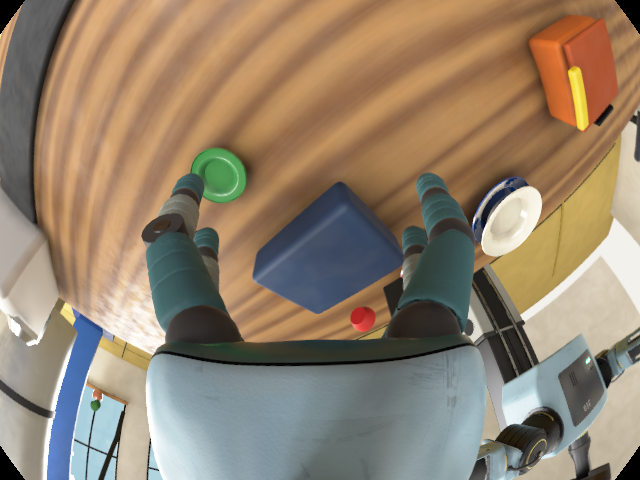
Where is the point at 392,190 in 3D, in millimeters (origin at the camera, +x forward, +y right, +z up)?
(234, 78, 53)

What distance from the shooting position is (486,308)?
0.575m

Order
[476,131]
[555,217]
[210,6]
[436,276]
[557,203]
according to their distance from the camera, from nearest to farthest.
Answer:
[436,276]
[210,6]
[476,131]
[557,203]
[555,217]

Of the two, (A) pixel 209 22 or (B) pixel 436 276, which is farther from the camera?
(A) pixel 209 22

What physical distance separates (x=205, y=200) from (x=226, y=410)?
0.240m

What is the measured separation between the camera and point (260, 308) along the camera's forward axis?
0.362 meters

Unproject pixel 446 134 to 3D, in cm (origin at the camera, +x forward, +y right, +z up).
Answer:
(19.2, 12.9, 10.7)

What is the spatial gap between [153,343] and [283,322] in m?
0.446

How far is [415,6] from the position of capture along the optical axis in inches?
4.32

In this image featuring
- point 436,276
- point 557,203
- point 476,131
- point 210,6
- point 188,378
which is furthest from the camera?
point 557,203

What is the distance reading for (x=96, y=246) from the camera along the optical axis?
25.3 cm

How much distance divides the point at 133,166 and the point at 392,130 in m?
0.277

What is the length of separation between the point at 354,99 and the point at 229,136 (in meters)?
0.117

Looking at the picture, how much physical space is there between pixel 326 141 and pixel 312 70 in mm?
67

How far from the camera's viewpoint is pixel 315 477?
0.018 m

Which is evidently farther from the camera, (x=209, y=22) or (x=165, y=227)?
(x=209, y=22)

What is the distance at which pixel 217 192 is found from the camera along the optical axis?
21.3cm

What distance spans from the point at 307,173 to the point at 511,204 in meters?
0.255

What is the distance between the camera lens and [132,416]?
2.775 meters

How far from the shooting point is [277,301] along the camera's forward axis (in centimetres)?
35.0

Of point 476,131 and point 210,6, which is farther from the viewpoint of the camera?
point 476,131

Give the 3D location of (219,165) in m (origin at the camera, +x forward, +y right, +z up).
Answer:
(0.198, -0.097, 0.072)

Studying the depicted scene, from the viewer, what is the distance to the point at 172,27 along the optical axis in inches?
4.19
